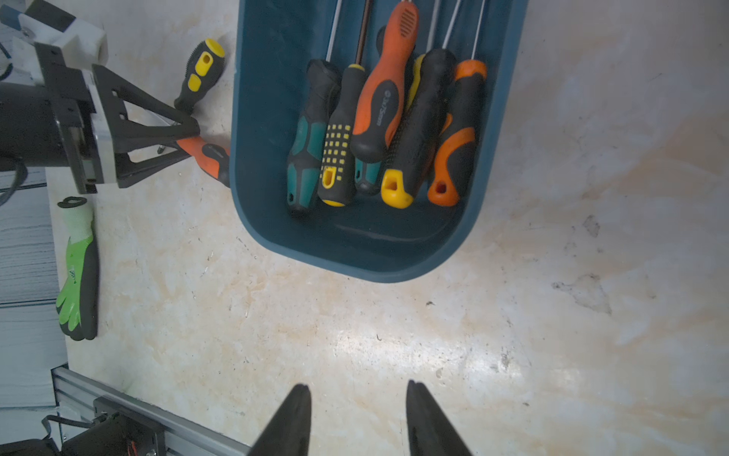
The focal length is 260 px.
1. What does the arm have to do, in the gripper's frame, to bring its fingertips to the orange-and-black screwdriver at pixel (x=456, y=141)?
In the gripper's own frame, the offset from the fingertips to the orange-and-black screwdriver at pixel (x=456, y=141) is 57 millimeters to the right, 69 millimeters up and 98 millimeters forward.
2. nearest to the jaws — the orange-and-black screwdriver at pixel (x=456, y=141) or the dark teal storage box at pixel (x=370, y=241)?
My pick is the dark teal storage box.
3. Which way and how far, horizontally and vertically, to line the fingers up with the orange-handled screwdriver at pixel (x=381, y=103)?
Move the gripper 11 millimeters to the right and 88 millimeters up.
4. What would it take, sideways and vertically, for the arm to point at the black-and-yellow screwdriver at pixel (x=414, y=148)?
Shift 30 millimeters to the right and 67 millimeters up.
